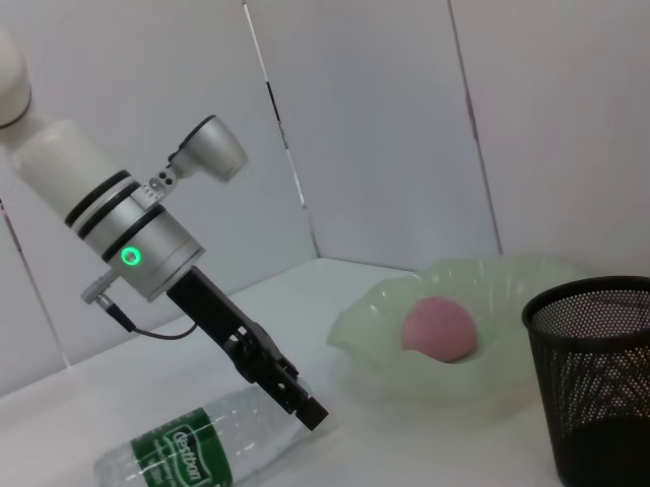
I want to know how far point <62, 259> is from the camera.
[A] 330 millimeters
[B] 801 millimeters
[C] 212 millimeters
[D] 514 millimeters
[B] 801 millimeters
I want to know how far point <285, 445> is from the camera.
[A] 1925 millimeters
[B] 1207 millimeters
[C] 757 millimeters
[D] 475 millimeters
[D] 475 millimeters
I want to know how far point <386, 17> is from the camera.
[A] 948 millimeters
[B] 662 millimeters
[B] 662 millimeters
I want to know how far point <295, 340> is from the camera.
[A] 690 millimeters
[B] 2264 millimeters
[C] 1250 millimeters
[A] 690 millimeters
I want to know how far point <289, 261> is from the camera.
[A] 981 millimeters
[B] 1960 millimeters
[A] 981 millimeters
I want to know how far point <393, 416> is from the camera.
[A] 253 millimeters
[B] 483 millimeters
[B] 483 millimeters
